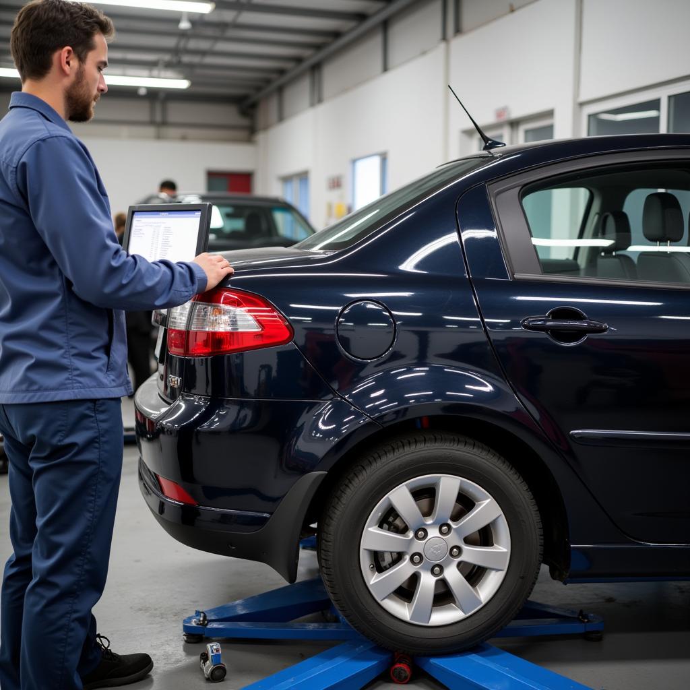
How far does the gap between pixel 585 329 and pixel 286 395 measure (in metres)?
0.80

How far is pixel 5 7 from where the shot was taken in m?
11.9

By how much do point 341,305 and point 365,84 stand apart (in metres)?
11.2

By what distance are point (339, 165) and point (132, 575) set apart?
1135 cm

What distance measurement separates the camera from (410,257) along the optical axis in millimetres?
2219

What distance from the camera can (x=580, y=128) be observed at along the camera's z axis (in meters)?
7.74

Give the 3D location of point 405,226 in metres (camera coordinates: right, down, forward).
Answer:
(0.16, -0.32, 2.24)

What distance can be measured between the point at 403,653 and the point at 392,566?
252mm

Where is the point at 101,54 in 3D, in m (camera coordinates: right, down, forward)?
(-0.54, -0.65, 1.86)

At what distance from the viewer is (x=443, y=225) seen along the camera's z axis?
224cm

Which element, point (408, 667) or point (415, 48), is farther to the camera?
point (415, 48)

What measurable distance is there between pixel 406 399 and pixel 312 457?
28 centimetres

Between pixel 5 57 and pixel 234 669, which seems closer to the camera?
pixel 234 669

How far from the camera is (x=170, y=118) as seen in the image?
18.9m

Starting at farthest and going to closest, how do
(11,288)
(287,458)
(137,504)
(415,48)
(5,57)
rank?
(5,57) > (415,48) > (137,504) > (287,458) > (11,288)

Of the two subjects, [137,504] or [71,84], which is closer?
[71,84]

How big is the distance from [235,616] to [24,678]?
0.72m

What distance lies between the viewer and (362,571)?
7.15ft

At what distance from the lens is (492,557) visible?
2.21 metres

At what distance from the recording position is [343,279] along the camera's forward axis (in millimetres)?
2178

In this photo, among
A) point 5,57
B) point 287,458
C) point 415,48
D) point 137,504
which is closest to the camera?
point 287,458

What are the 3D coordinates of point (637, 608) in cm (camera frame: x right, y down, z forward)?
(98, 88, 281)

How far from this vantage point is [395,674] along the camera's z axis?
2.23m
